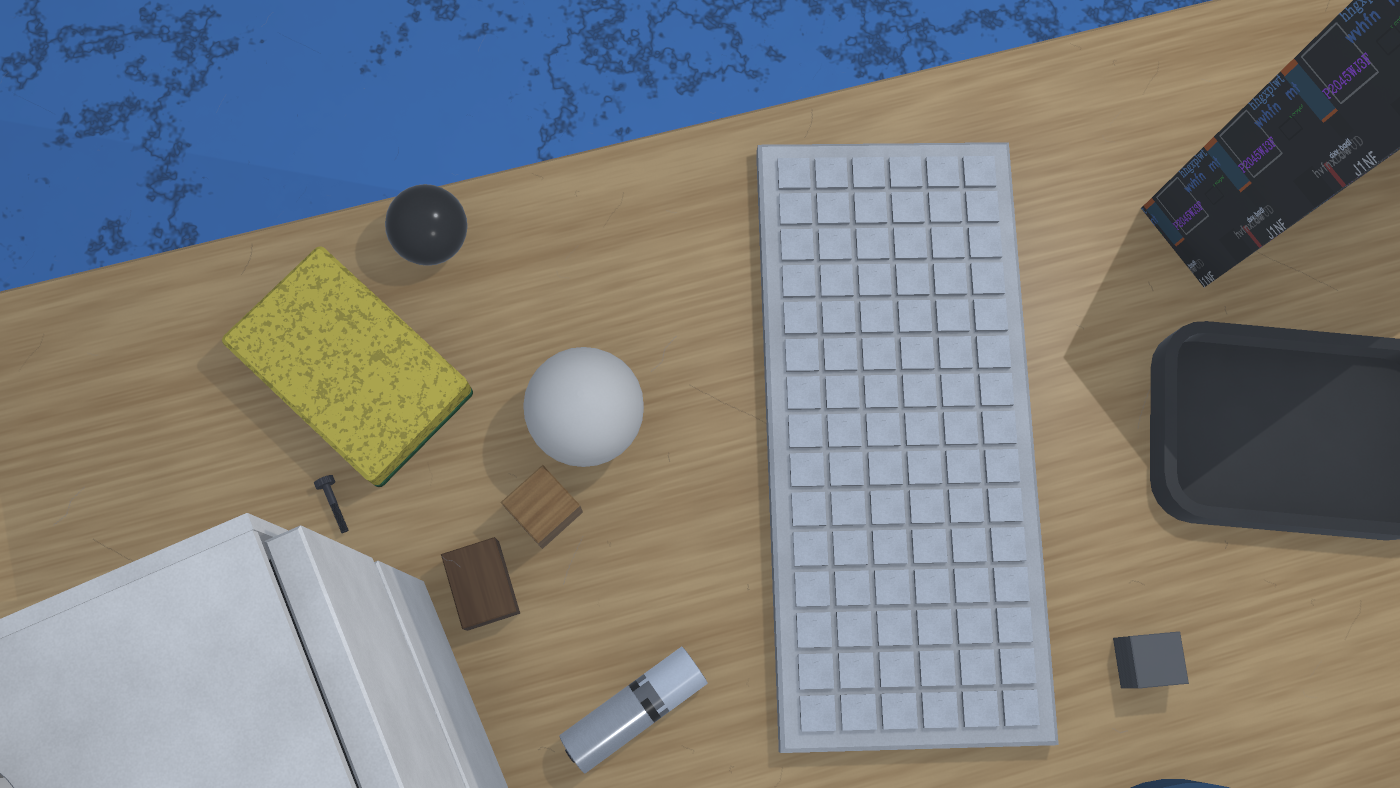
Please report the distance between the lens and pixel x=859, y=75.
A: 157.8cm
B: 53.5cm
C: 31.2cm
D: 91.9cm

A: 157.8cm

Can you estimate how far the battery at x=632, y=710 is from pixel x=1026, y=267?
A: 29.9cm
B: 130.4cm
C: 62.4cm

A: 29.9cm

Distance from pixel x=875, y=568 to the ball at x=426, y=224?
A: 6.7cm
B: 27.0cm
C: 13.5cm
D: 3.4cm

B: 27.0cm

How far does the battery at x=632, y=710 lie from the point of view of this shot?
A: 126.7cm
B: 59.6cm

B: 59.6cm

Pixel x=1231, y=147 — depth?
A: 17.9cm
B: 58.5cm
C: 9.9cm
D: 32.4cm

B: 58.5cm

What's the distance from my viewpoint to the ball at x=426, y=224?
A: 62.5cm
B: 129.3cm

A: 62.5cm

